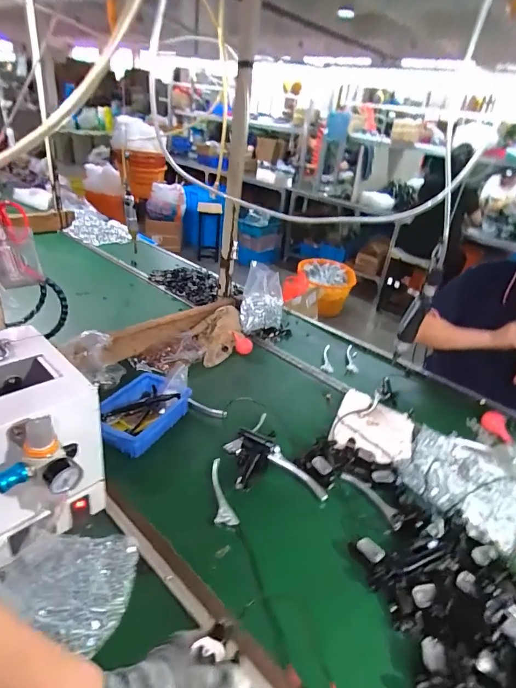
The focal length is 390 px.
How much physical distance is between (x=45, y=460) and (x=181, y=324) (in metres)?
0.71

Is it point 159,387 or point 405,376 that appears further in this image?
point 405,376

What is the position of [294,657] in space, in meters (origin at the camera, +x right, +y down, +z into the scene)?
(0.050, 0.430, 0.536)

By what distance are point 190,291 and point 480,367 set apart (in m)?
1.02

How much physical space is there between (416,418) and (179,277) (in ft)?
3.33

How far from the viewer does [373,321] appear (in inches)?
112.39

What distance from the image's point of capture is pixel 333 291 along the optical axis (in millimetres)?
2872

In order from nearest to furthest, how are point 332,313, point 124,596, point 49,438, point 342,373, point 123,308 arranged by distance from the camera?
point 49,438 < point 124,596 < point 342,373 < point 123,308 < point 332,313

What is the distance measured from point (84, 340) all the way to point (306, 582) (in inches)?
26.73

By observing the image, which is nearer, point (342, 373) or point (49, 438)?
point (49, 438)

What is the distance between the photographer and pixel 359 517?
715mm

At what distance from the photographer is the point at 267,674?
487 millimetres

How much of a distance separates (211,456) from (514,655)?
0.56m

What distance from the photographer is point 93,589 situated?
0.55 metres

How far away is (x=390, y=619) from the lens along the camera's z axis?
575 mm

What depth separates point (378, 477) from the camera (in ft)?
2.56

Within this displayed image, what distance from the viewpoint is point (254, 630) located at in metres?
0.55

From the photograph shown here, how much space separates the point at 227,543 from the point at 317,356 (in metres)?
0.70

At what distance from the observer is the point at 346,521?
2.314 feet

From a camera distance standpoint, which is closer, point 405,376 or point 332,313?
point 405,376

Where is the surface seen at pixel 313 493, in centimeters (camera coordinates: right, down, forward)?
(10.6, 28.7, 74.7)

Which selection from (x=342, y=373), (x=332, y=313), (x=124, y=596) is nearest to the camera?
(x=124, y=596)

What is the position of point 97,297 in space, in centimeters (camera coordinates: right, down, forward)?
(-55.8, -16.3, 136.0)
